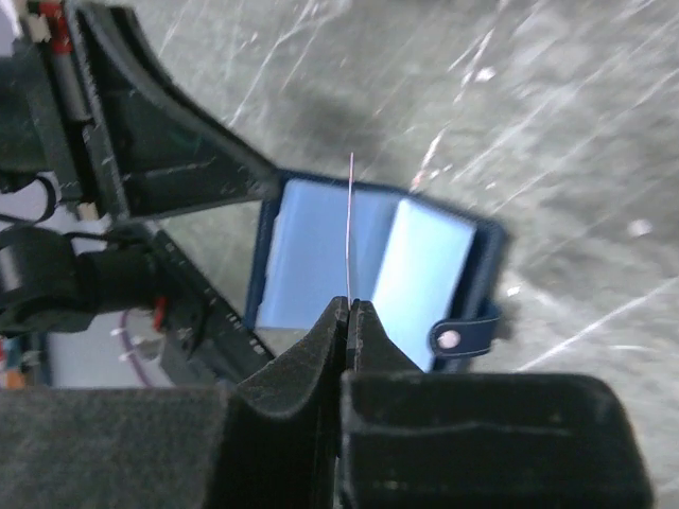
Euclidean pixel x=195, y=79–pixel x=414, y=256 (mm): 284
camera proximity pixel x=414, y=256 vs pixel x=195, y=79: pixel x=414, y=256
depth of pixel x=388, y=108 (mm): 288
